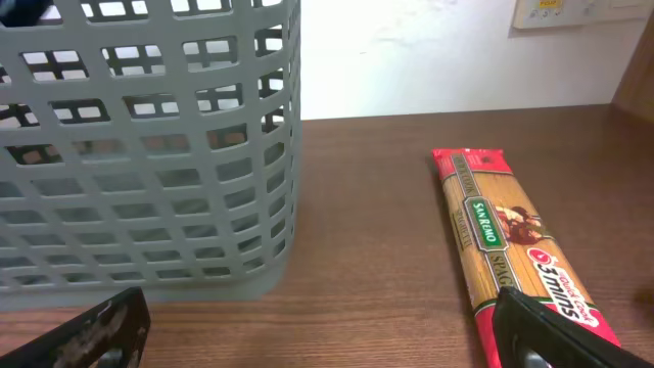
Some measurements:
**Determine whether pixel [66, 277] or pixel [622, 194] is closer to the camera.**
pixel [66, 277]

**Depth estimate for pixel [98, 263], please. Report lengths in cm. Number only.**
24.6

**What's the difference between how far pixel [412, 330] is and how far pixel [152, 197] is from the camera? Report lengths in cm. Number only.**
5.4

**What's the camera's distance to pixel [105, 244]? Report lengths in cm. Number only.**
23.1

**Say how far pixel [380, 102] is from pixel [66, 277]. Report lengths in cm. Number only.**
51.4

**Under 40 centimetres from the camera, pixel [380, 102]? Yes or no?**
no

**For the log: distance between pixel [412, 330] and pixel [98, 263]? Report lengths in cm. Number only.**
24.4

